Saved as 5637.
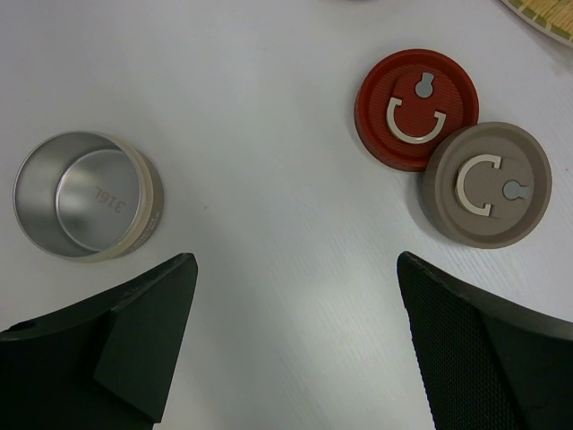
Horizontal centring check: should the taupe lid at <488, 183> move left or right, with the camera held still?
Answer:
left
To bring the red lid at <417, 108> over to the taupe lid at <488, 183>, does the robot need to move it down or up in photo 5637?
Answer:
down
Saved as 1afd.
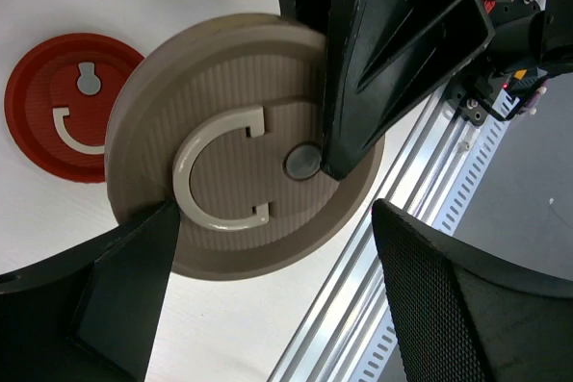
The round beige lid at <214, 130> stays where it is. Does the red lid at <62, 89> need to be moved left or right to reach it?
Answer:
right
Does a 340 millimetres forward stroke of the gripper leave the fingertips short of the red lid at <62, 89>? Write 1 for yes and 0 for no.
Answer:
0
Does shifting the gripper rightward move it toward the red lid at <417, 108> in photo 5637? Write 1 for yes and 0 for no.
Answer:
1
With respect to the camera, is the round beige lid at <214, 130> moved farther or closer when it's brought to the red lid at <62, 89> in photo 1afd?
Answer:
farther
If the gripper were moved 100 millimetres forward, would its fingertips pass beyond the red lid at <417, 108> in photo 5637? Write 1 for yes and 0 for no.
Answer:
0
